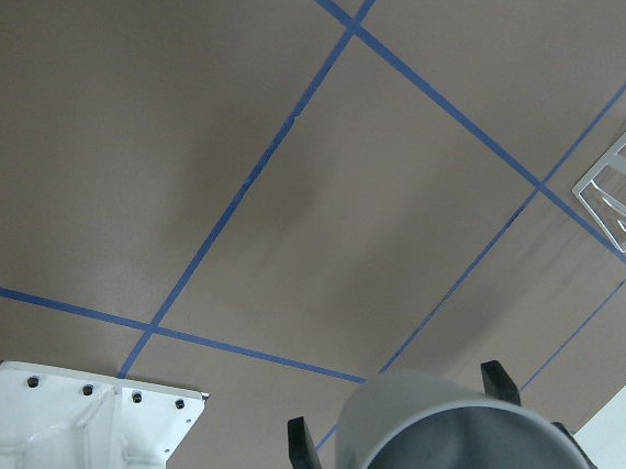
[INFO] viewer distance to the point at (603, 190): 79.2 centimeters
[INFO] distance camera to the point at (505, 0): 54.6 centimeters
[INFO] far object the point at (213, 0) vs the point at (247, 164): The point at (247, 164)
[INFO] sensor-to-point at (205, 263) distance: 56.8 centimeters
